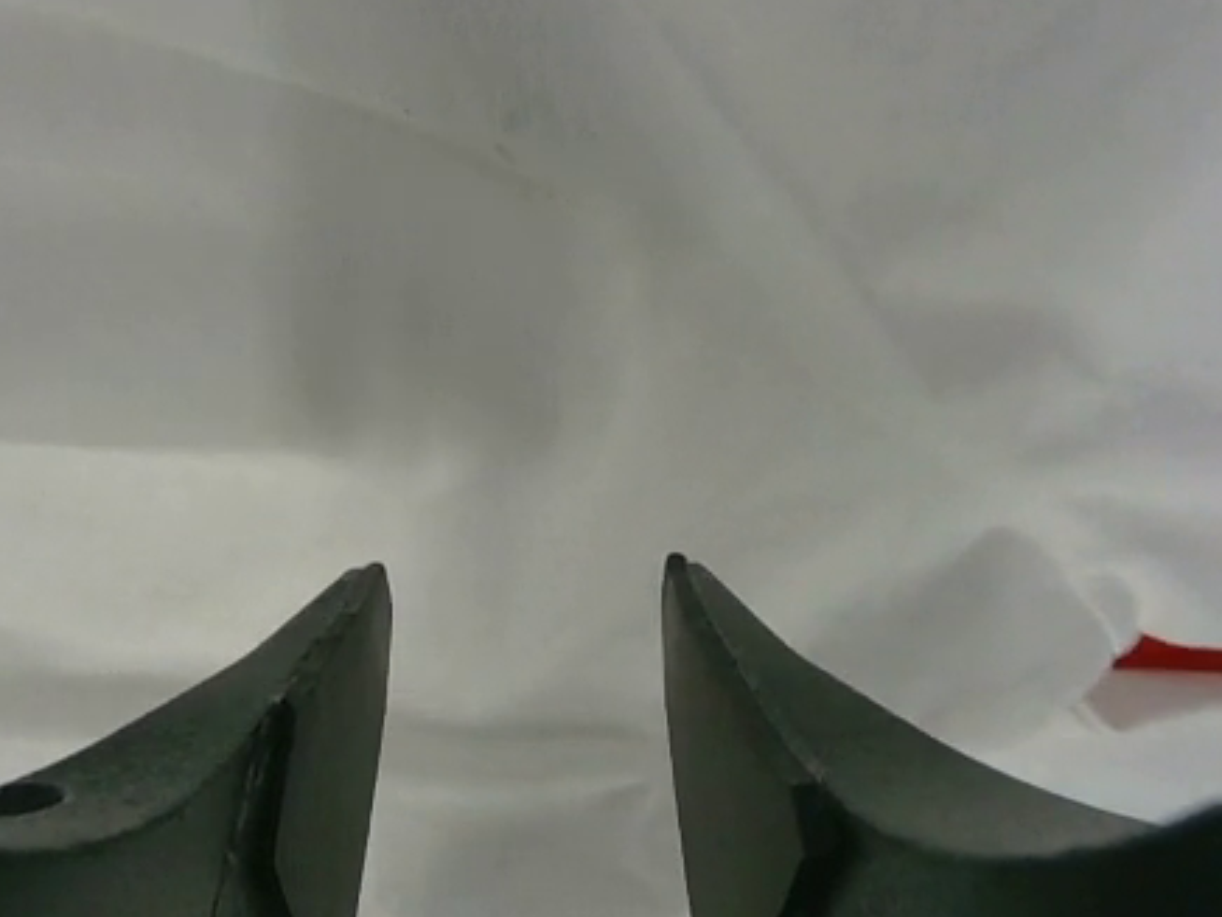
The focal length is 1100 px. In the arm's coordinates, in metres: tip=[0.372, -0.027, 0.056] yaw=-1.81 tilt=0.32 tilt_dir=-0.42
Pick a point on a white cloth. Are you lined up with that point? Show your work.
White cloth: pixel (214, 192)
Going straight down, the gripper lands at: (507, 435)
Offset right in the image ≈ -0.040 m
Offset up in the image ≈ 0.044 m
Image right, in the arm's axes = (cos(yaw), sin(yaw)) = (cos(-1.81), sin(-1.81)) = (-0.237, -0.972)
Image up, in the arm's axes = (-sin(yaw), cos(yaw)) = (0.972, -0.237)
Move = offset right × image right + offset up × image up = -0.040 × (-0.237, -0.972) + 0.044 × (0.972, -0.237) = (0.052, 0.028) m
New position = tip + move = (0.372, -0.027) + (0.052, 0.028) = (0.424, 0.001) m
Length of the move = √(0.052² + 0.028²) = 0.059 m
Lined up (within 0.02 m)? 0.059 ≥ 0.02, so no
